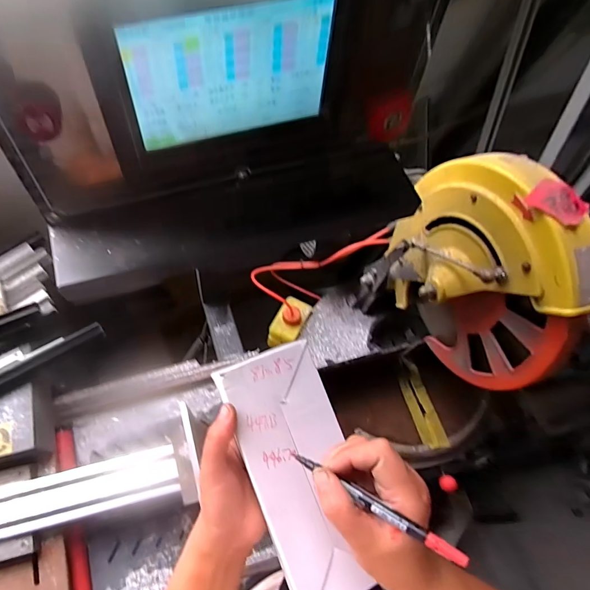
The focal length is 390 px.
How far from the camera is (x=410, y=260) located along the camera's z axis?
687 mm

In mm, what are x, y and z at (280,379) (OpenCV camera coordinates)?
(-16, 78, 342)

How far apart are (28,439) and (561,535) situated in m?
1.696

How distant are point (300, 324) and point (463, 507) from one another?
840mm

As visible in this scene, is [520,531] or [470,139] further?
[520,531]

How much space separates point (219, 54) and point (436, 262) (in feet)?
1.367

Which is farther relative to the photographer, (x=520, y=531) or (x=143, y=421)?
(x=520, y=531)

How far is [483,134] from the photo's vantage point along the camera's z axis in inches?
38.40

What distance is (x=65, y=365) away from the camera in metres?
0.770

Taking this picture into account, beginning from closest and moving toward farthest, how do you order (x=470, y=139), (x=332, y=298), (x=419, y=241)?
(x=419, y=241) → (x=332, y=298) → (x=470, y=139)

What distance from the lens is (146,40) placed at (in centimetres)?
26.4

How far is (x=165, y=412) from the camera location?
728mm

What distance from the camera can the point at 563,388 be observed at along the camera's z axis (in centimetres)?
139.6

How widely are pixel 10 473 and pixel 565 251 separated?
2.765 feet

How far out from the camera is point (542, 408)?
1.435 meters

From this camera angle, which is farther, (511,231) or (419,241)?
(419,241)

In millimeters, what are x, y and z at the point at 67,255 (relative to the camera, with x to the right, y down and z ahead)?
(-208, -35, 328)

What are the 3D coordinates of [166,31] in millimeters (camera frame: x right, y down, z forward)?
(-88, -173, 263)

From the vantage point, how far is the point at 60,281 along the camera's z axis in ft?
1.040

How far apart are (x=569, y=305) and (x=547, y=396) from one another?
3.802 feet

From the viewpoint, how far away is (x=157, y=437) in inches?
27.81

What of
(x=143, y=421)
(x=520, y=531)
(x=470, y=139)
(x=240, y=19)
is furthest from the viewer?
(x=520, y=531)

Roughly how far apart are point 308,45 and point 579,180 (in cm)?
84.9
